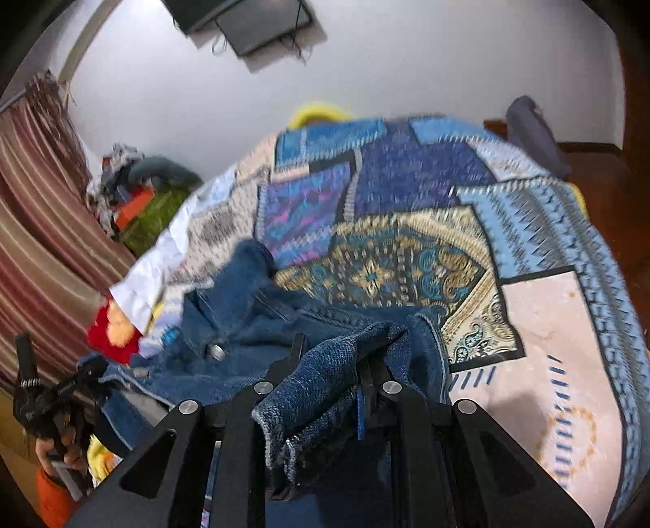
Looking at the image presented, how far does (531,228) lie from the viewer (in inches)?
7.98

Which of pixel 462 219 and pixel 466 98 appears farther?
pixel 466 98

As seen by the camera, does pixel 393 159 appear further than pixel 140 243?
No

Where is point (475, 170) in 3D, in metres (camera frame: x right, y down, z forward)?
(0.207, -0.146, 0.285)

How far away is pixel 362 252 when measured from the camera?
25.3 cm

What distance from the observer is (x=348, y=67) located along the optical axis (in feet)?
2.945

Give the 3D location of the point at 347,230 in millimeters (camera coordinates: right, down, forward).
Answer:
(22, -51, 287)

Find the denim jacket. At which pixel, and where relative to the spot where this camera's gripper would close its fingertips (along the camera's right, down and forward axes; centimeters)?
[260, 321], offset (-7.0, 1.1, 11.4)

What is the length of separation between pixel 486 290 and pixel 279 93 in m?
1.333

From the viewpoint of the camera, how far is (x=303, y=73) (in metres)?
0.938

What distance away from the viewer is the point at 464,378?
0.160 metres

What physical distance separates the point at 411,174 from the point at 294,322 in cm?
26.1

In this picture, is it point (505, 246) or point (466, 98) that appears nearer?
point (505, 246)

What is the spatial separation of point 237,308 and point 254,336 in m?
0.043

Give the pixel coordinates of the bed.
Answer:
[549, 325]

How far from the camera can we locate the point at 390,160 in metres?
0.374

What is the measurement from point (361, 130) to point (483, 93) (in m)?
1.026

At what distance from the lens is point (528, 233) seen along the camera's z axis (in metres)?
0.202

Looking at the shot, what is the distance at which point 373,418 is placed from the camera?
67 mm
